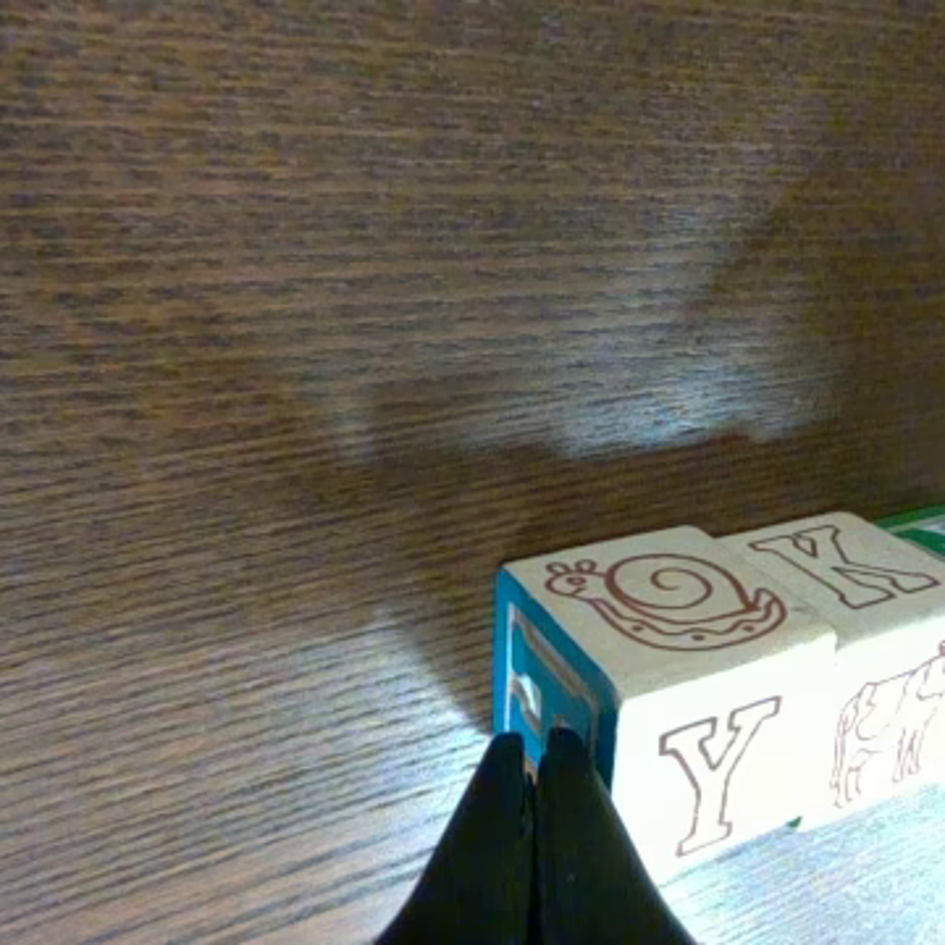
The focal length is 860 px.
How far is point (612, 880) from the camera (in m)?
0.064
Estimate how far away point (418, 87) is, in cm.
8.7
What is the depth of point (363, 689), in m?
0.109
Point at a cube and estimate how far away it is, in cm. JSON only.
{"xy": [660, 652], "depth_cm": 9.3}
